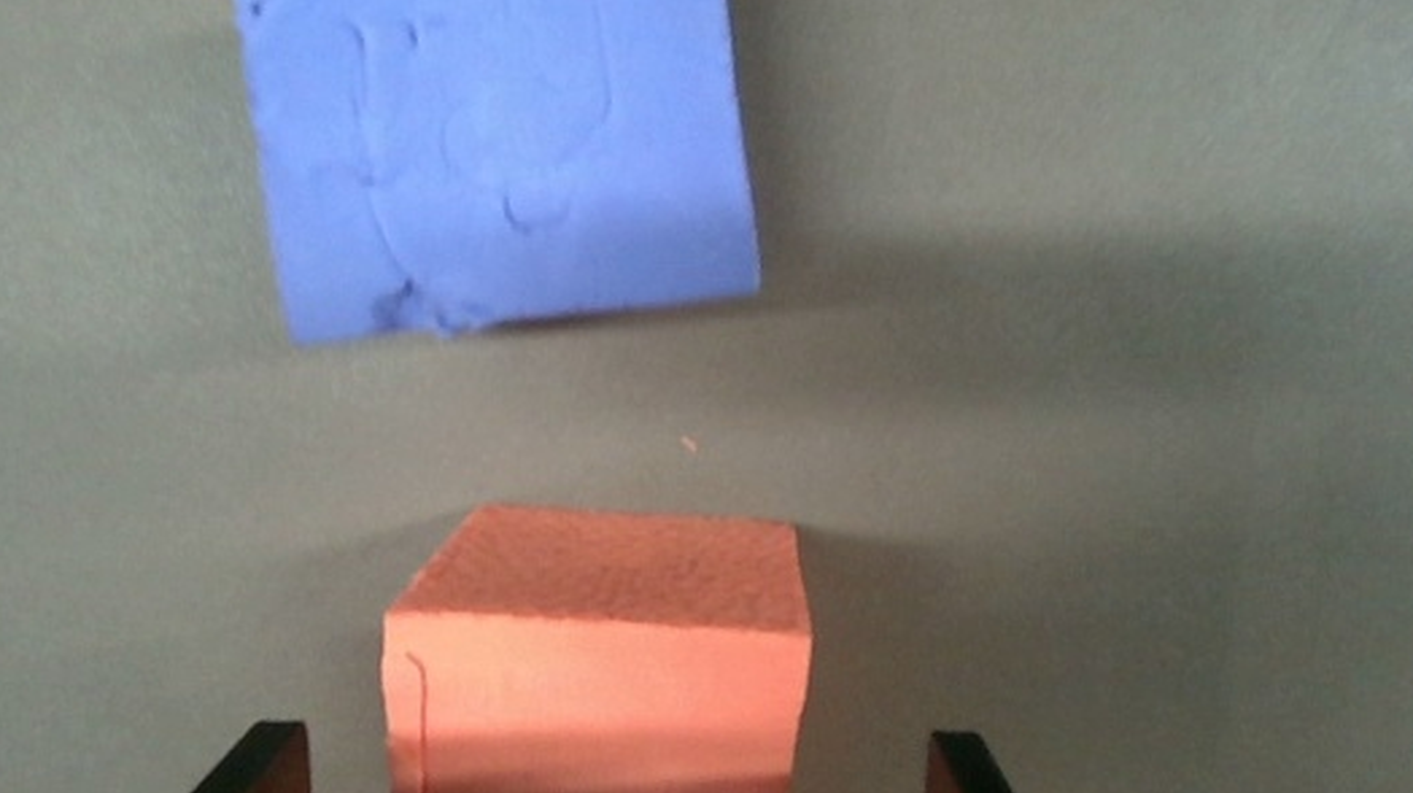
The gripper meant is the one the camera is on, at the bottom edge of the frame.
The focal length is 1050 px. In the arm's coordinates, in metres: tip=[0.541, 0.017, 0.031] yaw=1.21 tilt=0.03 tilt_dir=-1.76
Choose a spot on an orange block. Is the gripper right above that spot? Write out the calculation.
Orange block: at (597, 672)
Spot straight below the gripper: (619, 789)
Gap right in the image ~ 0.001 m
Gap up in the image ~ 0.027 m
Image right, in the arm's axes = (cos(yaw), sin(yaw)) = (cos(1.21), sin(1.21)) = (0.353, 0.936)
Image up, in the arm's axes = (-sin(yaw), cos(yaw)) = (-0.936, 0.353)
Move = gap right * image right + gap up * image up = 0.001 * (0.353, 0.936) + 0.027 * (-0.936, 0.353) = (-0.025, 0.010) m
Target = tip + move = (0.541, 0.017) + (-0.025, 0.010) = (0.516, 0.027) m
Distance to move = sqrt((-0.025)**2 + 0.010**2) = 0.027 m
Lined up (within 0.02 m)? 0.027 >= 0.02, so no
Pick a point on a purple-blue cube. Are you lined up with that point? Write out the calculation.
Purple-blue cube: at (489, 25)
Spot straight below the gripper: (619, 789)
Gap right in the image ~ -0.010 m
Gap up in the image ~ 0.111 m
Image right, in the arm's axes = (cos(yaw), sin(yaw)) = (cos(1.21), sin(1.21)) = (0.353, 0.936)
Image up, in the arm's axes = (-sin(yaw), cos(yaw)) = (-0.936, 0.353)
Move = gap right * image right + gap up * image up = -0.010 * (0.353, 0.936) + 0.111 * (-0.936, 0.353) = (-0.107, 0.030) m
Target = tip + move = (0.541, 0.017) + (-0.107, 0.030) = (0.434, 0.047) m
Distance to move = sqrt((-0.107)**2 + 0.030**2) = 0.111 m
Lined up (within 0.02 m)? 0.111 >= 0.02, so no
